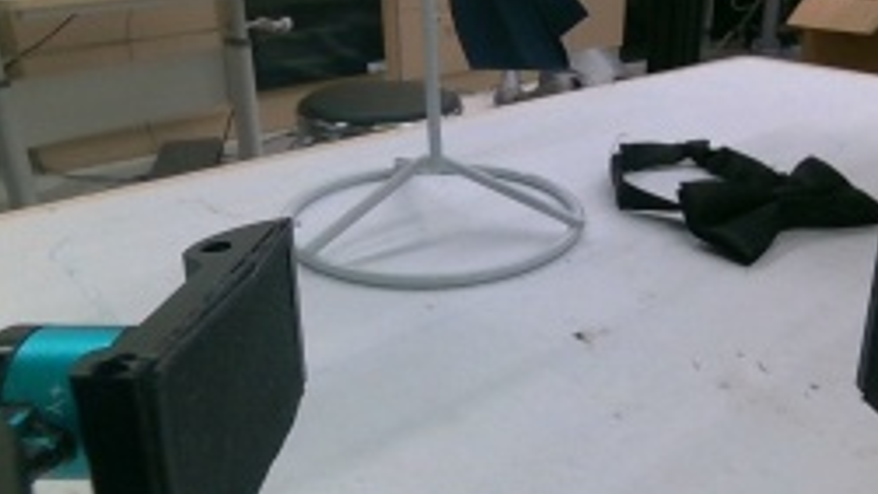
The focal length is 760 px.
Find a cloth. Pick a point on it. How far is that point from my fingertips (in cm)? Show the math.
Where the fingertips would meet: pixel (572, 281), depth ≈ 11.4 cm
Cloth: pixel (739, 204), depth ≈ 32.5 cm
Ahead = object depth - fingertip depth = 32.5 - 11.4 = 21.1 cm
Right of the fingertips ≈ 9.0 cm
Down from the fingertips ≈ -1.9 cm
Total distance = √(ahead² + right² + down²) = √(21.1² + 9.0² + (-1.9)²) = 23.0 cm
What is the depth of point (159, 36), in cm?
240.5
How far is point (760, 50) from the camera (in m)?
3.527
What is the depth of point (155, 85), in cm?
184.5
